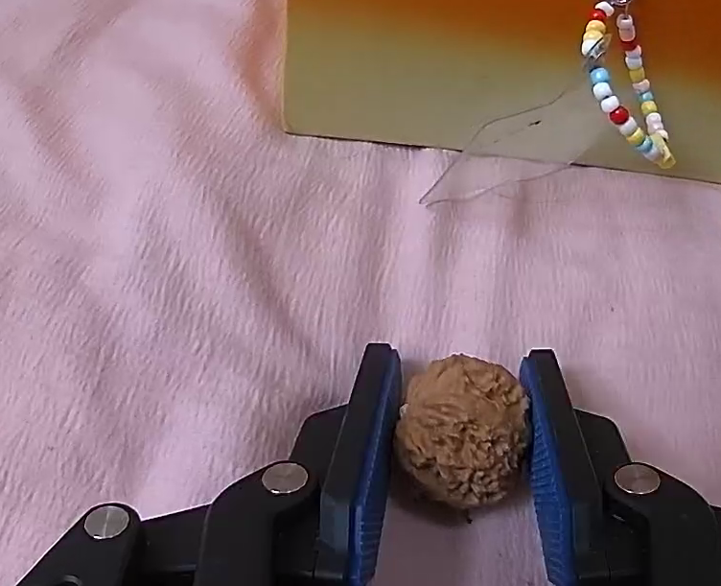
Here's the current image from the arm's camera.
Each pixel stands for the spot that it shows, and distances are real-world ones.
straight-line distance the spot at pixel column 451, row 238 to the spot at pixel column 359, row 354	1.5 inches
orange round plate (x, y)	not visible
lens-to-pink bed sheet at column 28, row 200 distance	5.0 inches
